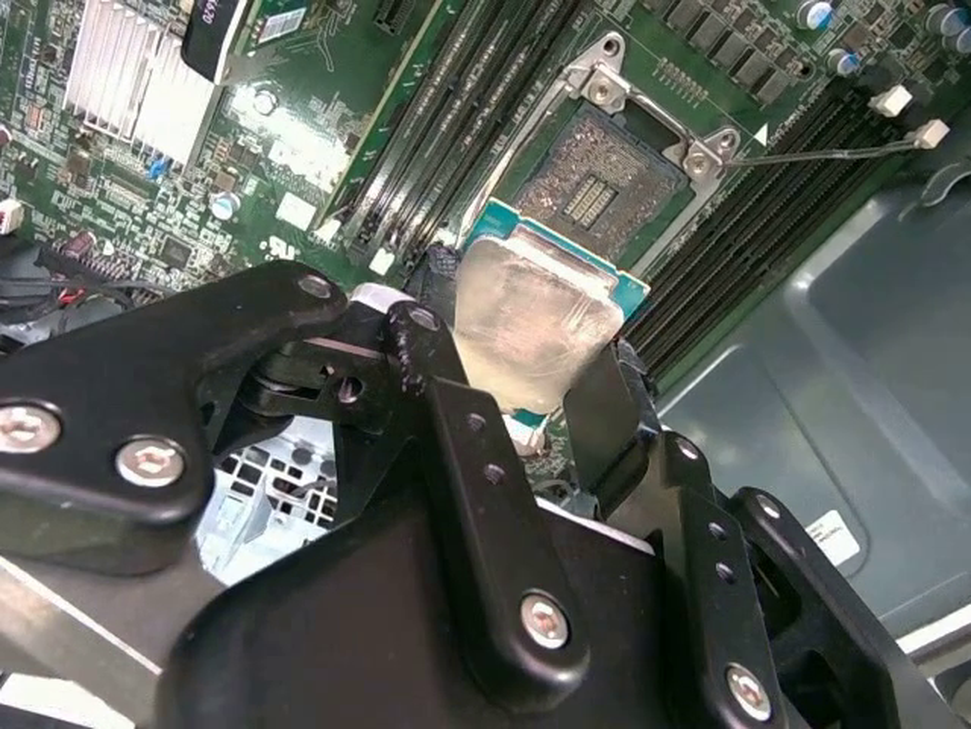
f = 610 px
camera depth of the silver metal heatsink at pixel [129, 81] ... 207 mm.
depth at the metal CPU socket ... 230 mm.
